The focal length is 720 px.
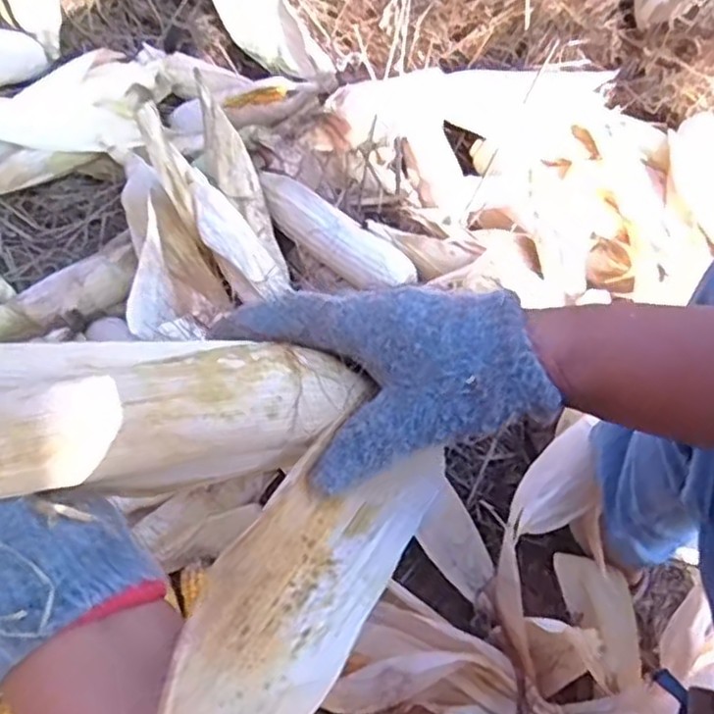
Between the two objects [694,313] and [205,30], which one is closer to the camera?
[694,313]

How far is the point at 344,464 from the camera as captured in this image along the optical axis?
32.8 centimetres

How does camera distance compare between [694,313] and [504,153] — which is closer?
[694,313]

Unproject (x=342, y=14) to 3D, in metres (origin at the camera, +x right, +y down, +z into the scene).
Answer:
(-0.020, -0.470, 0.985)

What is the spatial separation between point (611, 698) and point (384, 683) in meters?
0.230

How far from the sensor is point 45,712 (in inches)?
9.01

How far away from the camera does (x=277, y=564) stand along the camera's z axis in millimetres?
293

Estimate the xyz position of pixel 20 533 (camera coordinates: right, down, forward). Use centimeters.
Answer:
(-11.3, 5.9, 24.1)

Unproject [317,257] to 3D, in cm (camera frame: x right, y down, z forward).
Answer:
(-4.4, -11.1, 80.5)

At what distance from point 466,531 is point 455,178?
44.3cm

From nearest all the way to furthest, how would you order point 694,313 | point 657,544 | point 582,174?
point 694,313 < point 657,544 < point 582,174

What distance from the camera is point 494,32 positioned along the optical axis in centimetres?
93.0

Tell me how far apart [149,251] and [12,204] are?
21.0 cm

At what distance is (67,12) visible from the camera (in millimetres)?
997

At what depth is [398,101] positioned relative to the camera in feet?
2.917

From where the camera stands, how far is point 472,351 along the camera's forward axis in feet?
1.062

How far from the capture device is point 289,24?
96.1cm

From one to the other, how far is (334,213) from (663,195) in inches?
17.42

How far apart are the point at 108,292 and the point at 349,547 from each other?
57.1 centimetres

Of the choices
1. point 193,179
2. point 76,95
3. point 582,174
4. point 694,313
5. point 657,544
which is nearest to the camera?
point 694,313

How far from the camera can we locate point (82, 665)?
0.767 feet

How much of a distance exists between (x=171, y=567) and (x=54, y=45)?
2.346 feet

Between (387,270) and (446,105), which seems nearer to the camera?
(387,270)
